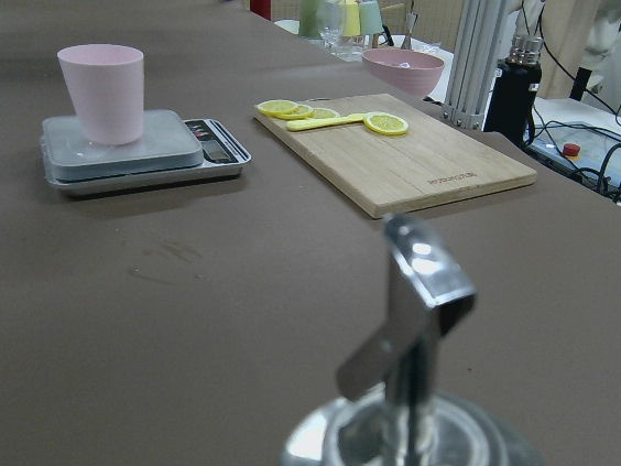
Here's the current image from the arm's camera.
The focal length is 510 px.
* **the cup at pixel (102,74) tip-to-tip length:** 10.4 cm
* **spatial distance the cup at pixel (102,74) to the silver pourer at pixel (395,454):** 46.0 cm
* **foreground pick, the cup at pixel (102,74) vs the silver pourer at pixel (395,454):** the silver pourer
